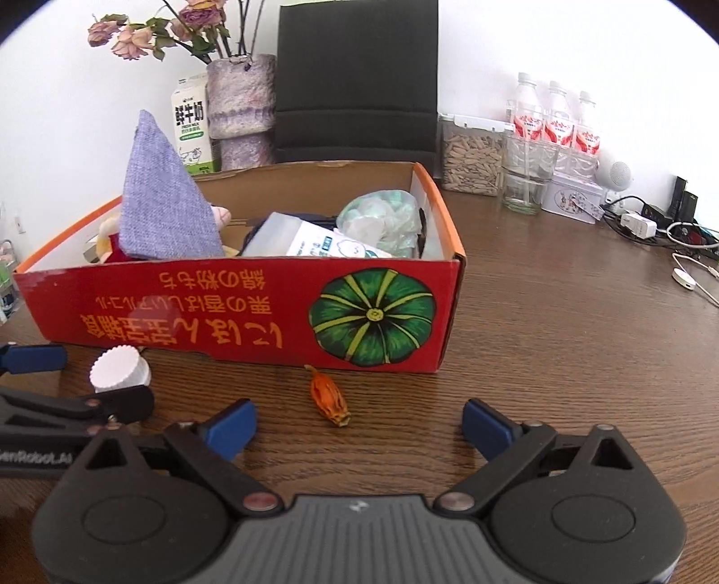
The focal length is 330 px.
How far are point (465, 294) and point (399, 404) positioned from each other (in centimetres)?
12.0

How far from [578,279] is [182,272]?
1.070 feet

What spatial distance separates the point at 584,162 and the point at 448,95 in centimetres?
27.2

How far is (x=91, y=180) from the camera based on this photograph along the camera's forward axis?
0.672 meters

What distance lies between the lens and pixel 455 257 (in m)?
0.141

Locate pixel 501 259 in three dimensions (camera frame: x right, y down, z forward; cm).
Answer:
(13.5, -6.2, 29.7)

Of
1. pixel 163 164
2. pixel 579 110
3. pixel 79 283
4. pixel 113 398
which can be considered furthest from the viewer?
pixel 579 110

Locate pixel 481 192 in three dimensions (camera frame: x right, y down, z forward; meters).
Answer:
(0.191, -0.210, 0.477)

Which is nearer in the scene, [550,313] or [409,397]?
[409,397]

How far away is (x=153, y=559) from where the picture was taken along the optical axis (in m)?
0.035

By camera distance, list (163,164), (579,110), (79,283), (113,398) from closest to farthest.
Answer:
(113,398), (79,283), (163,164), (579,110)

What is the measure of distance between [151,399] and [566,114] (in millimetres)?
667

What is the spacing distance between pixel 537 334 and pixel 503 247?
145 millimetres

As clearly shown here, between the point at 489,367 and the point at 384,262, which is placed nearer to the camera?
the point at 384,262

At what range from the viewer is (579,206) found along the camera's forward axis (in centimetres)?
41.9

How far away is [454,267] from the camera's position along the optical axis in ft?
0.454

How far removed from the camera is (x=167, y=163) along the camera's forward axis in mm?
213

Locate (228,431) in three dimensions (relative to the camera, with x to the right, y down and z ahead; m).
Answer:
(-0.046, 0.037, 0.107)

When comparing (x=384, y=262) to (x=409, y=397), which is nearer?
(x=384, y=262)

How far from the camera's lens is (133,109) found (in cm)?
54.2

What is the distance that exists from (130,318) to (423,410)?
0.581 feet

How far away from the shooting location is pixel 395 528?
4.9cm

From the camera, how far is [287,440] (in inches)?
5.84
